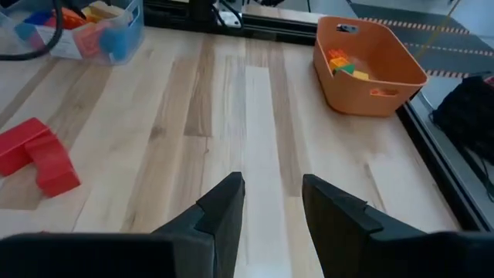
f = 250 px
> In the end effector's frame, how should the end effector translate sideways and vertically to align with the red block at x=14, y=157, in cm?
It's 26.5 cm to the left and 5.4 cm down in the gripper's frame.
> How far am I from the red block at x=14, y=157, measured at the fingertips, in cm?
Around 30.8 cm to the red block at x=14, y=157.
